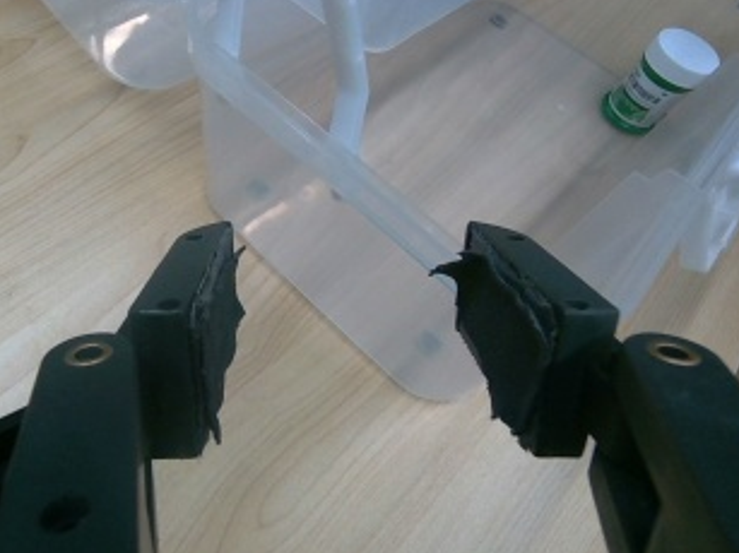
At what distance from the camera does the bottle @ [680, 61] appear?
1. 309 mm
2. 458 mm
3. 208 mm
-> 1
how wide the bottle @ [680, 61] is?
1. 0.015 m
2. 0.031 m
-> 2
